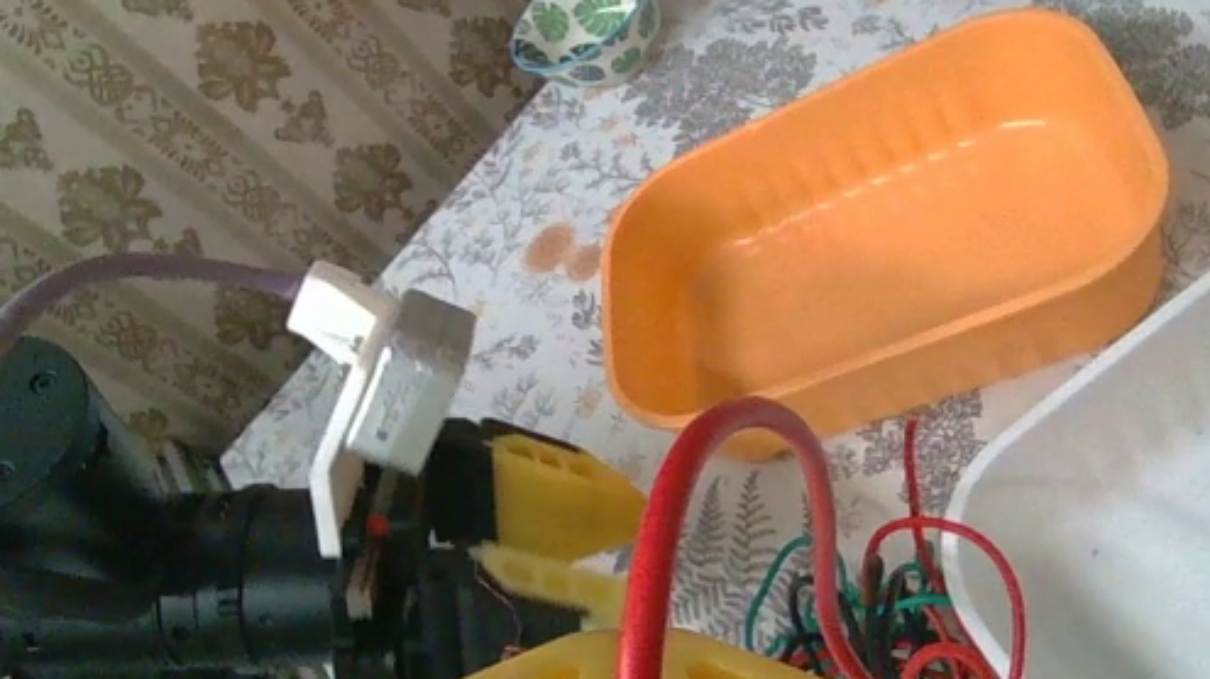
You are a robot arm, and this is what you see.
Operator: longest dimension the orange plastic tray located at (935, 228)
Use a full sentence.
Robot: The estimated length of the orange plastic tray located at (935, 228) is 0.242 meters.
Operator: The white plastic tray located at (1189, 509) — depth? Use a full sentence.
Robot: The white plastic tray located at (1189, 509) appears at a camera distance of 0.334 meters.
